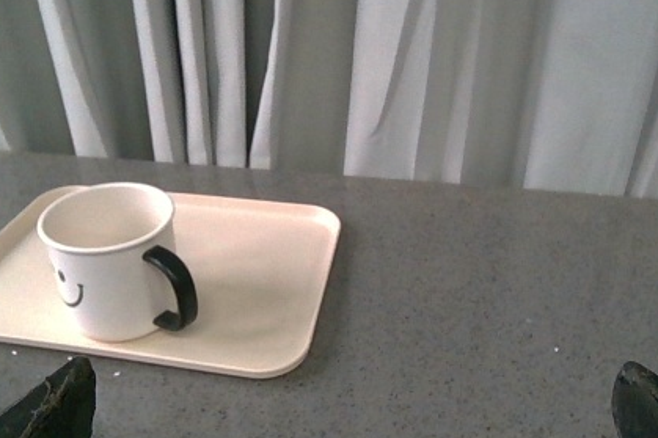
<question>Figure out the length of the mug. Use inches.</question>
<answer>4.8 in</answer>
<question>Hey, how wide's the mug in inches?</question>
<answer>3.3 in</answer>
